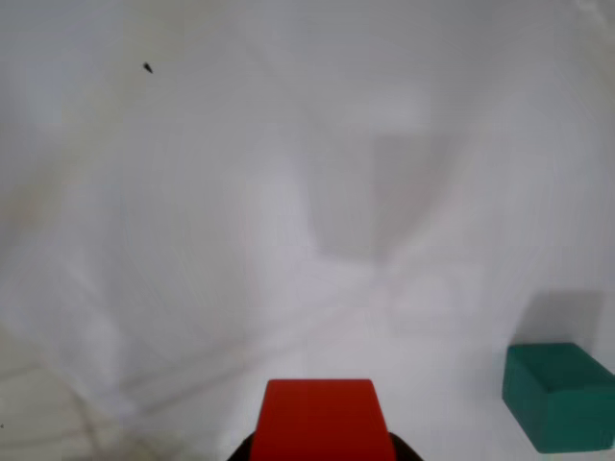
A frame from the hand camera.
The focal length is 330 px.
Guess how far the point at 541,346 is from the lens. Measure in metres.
0.216 m.
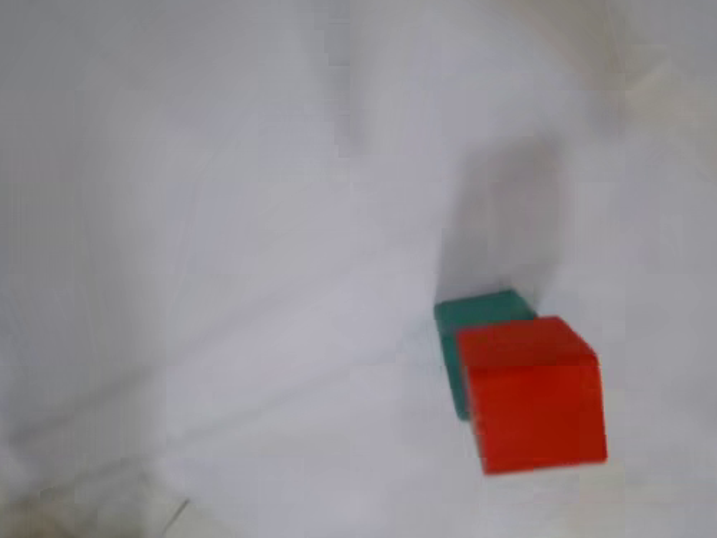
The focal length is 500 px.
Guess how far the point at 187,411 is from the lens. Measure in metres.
0.193 m.
